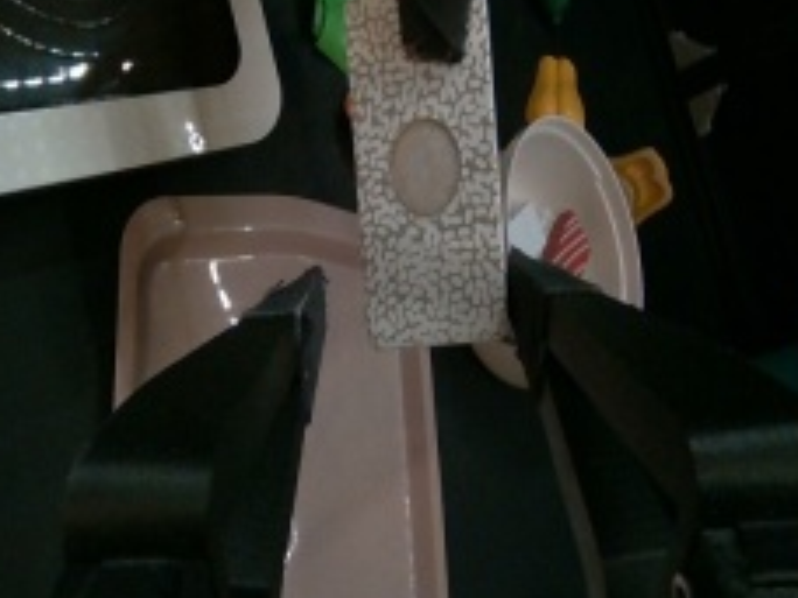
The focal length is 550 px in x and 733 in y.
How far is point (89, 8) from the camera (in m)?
0.206
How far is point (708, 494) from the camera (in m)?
0.070
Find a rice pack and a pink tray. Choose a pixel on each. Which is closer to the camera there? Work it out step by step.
Rice pack: at (425, 169), depth ≈ 13.2 cm
Pink tray: at (358, 477), depth ≈ 26.7 cm
Depths: 13.2 < 26.7
Closer to the camera: rice pack
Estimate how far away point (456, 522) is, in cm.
29.4
